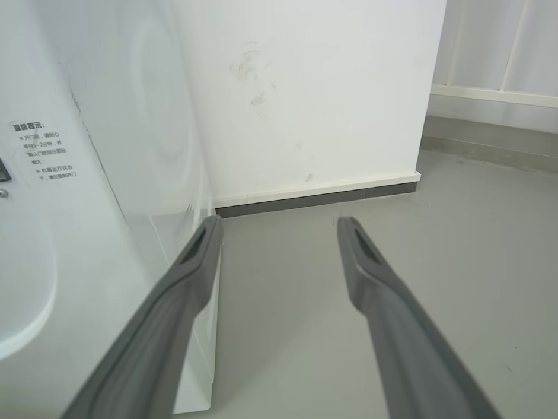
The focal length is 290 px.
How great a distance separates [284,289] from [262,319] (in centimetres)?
9.6

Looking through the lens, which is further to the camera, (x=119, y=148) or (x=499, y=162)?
(x=499, y=162)

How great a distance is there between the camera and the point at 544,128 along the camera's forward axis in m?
1.254

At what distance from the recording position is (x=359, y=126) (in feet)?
2.863

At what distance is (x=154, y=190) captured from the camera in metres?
0.355

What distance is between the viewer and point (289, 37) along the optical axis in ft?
2.402

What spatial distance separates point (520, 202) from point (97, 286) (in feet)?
3.844

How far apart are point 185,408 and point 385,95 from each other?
870 millimetres

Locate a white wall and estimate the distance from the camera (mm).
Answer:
(312, 86), 802 mm

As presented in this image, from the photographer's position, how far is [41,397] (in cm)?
41.2

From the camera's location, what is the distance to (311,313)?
2.190ft

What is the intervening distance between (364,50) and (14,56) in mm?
770

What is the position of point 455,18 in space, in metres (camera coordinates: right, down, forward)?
(0.720, -0.784, 1.181)

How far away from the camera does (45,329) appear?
12.94 inches

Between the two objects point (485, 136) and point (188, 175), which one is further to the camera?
point (485, 136)

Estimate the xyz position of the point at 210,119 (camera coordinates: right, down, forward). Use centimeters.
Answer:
(-19.3, -25.4, 82.3)

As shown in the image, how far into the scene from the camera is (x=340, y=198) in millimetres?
1003

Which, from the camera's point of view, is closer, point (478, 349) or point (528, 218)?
point (478, 349)
